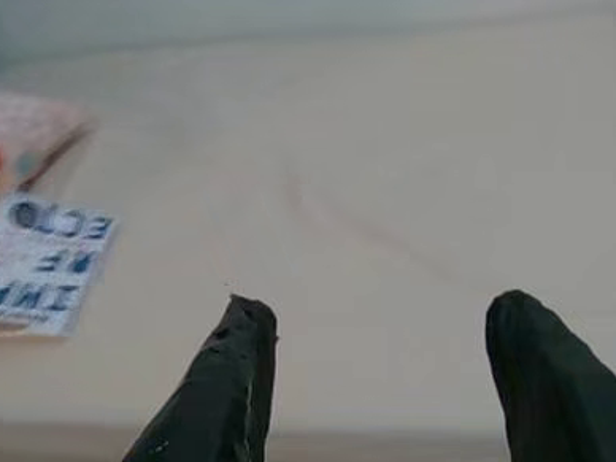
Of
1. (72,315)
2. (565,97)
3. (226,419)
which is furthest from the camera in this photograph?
(565,97)

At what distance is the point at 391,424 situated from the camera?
1.817 ft

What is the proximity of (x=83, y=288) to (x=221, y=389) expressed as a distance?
716 millimetres

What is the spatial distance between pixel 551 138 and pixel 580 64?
0.667 ft

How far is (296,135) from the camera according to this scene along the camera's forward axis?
0.94m

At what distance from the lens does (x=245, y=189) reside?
0.86m

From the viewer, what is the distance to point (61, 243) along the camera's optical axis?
2.625ft

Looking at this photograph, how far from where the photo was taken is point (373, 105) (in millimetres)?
972

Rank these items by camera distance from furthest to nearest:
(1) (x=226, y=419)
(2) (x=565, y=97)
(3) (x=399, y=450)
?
(2) (x=565, y=97) → (3) (x=399, y=450) → (1) (x=226, y=419)

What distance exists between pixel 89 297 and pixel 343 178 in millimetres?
341

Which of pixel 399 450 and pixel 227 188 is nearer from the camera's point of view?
pixel 399 450

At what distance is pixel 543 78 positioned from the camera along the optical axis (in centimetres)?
94.8

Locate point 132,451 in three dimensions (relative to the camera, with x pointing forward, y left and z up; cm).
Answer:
(7.1, 1.9, -2.4)

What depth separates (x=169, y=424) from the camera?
0.234 ft

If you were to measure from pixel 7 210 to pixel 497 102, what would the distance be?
66.5 cm

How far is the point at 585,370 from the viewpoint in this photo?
0.08 meters

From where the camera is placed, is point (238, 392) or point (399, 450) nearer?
point (238, 392)

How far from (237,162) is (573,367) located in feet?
2.79

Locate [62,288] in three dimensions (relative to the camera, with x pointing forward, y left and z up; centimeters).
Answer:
(74.6, 28.0, -6.6)

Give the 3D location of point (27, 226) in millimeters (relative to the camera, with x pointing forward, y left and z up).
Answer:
(808, 345, 5)

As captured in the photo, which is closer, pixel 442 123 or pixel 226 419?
pixel 226 419

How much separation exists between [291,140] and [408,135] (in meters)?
0.17

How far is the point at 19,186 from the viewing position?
92.9 centimetres
